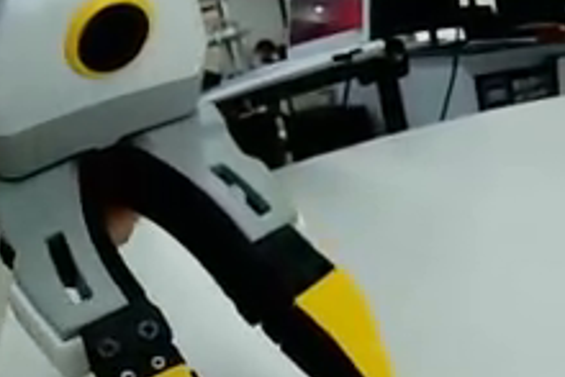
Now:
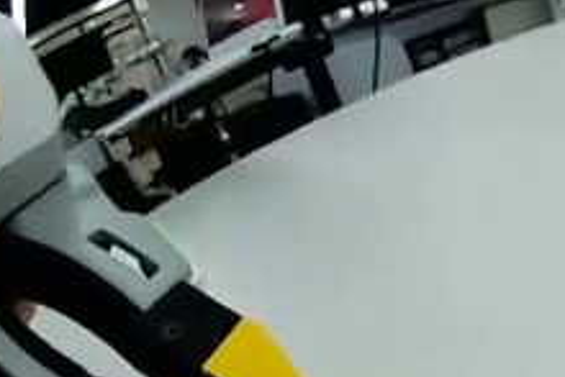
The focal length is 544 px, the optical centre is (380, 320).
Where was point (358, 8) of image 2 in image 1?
[435, 34]
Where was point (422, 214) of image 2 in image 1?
[474, 244]
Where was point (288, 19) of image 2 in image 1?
[373, 34]
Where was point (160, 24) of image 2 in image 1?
[240, 12]
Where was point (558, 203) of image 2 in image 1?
out of view
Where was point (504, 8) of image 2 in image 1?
out of view
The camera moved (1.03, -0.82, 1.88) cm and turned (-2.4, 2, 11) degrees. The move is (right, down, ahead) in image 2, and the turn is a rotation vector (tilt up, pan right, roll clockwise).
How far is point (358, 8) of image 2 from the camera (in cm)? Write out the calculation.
Match in image 1: (435, 34)
Lens distortion: too large to triangulate
Depth by eye ≈ 236.9 cm
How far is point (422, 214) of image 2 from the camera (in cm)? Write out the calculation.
Match in image 1: (474, 244)
Lens distortion: small
With the camera's turn undone = (474, 244) rotated by (2.4, -2, -11) degrees = (437, 206)
Shift in x = 437 - 422 = 15 px
Pixels from centre = 437 - 380 = 57 px
Depth = (focal length * move right - pixels from centre * move ahead) / shift = (544 * 1.03 - 57 * 1.88) / 15 = (560.32 - 107.16) / 15 = 453.16 / 15 = 30.2 cm
